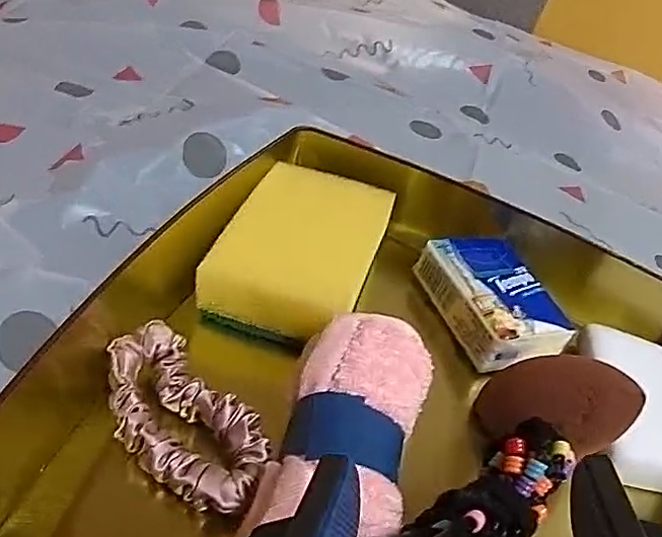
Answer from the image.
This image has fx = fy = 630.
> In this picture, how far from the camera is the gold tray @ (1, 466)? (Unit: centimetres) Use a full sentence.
Relative to the camera, the gold tray @ (1, 466) sits at a depth of 17.5 centimetres.
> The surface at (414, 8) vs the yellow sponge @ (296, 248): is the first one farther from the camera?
yep
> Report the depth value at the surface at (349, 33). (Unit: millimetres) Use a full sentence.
The distance from the camera to the surface at (349, 33) is 595 millimetres.
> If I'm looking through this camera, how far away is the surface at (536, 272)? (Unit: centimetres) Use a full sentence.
The surface at (536, 272) lies at roughly 33.9 centimetres from the camera.
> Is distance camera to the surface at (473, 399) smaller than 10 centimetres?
nope
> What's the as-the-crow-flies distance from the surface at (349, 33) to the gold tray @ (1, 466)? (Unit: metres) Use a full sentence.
Between the surface at (349, 33) and the gold tray @ (1, 466), the distance is 0.526 metres.
